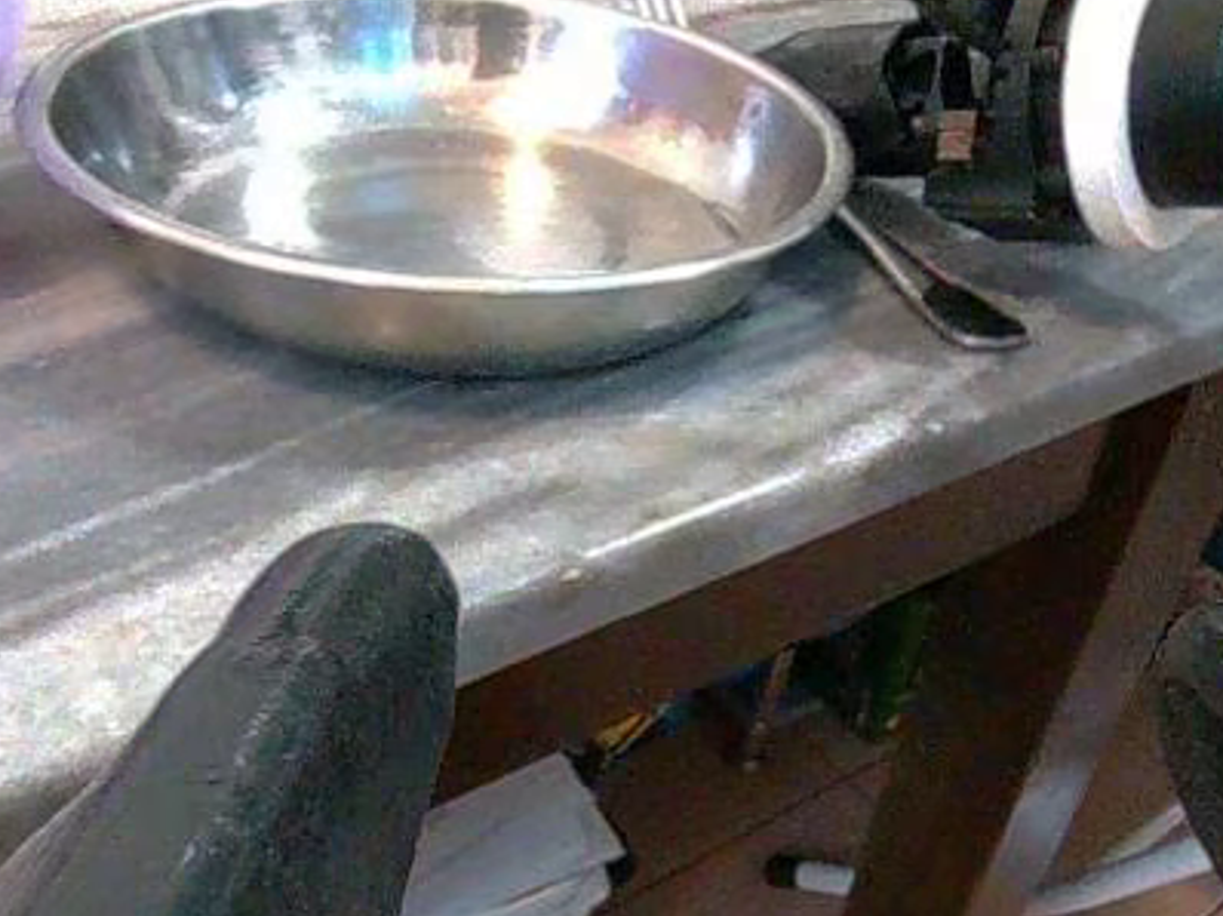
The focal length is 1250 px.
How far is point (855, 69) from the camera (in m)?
0.28
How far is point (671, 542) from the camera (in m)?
0.21
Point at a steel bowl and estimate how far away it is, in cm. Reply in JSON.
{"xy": [434, 161], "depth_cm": 28.1}
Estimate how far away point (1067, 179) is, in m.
0.26
